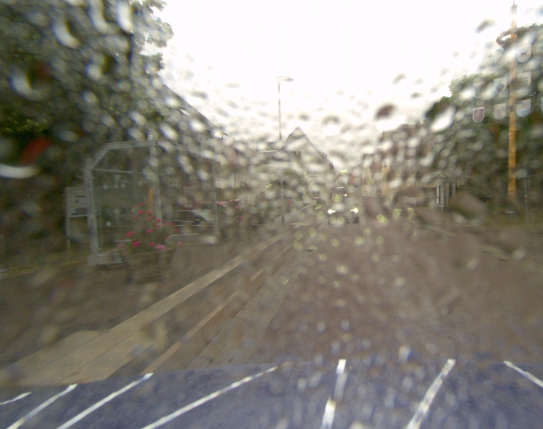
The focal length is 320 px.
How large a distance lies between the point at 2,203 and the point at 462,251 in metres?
14.5

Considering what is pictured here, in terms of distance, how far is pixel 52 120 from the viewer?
1030cm

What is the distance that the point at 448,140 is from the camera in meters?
18.9

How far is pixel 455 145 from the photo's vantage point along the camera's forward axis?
18.0 metres

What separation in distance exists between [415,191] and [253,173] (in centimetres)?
1978

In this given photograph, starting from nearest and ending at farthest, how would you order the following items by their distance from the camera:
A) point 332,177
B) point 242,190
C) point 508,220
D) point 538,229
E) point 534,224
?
point 538,229 < point 534,224 < point 508,220 < point 332,177 < point 242,190

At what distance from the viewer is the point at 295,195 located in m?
24.7

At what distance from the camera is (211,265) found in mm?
7356

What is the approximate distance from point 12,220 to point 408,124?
1465 inches

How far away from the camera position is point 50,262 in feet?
34.5

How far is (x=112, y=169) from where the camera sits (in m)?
10.5

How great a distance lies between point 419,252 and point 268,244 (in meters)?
4.35

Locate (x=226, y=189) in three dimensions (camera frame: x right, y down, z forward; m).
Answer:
(-5.27, -3.32, 44.64)

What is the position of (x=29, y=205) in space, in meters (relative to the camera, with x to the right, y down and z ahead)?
(-7.62, -0.35, 12.72)

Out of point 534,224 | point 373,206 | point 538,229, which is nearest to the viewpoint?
point 538,229

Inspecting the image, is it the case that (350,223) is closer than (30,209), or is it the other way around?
(30,209)

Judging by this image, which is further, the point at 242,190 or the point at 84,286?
the point at 242,190

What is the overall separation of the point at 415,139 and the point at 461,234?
1144 inches

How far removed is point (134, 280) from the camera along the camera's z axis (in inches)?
218

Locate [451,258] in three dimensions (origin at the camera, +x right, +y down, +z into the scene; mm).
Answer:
(4395, 1083, 7139)

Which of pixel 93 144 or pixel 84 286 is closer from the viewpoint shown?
pixel 84 286

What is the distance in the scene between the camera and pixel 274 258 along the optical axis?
7804 millimetres

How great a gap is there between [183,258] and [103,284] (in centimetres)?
218
